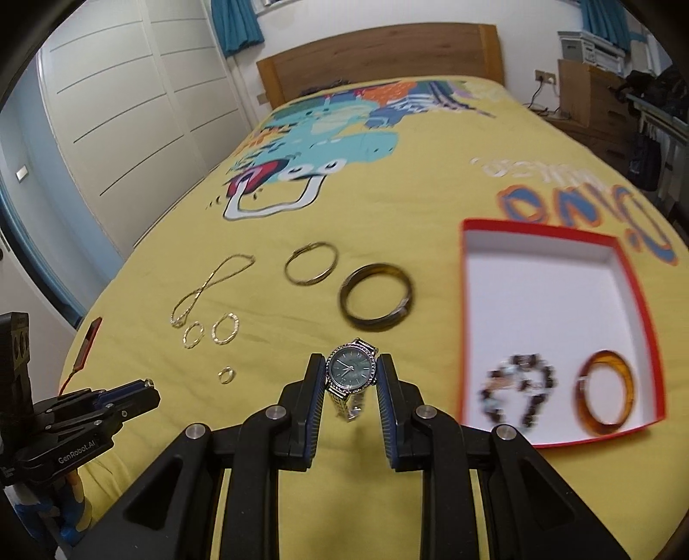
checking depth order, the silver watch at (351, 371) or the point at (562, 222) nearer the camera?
the silver watch at (351, 371)
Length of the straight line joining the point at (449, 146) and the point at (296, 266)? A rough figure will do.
Close to 433 millimetres.
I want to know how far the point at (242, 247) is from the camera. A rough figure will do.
390 millimetres, roughly.
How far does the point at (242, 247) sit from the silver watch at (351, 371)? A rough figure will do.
It comes to 343 millimetres.
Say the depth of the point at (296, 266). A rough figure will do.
Roughly 324 millimetres.
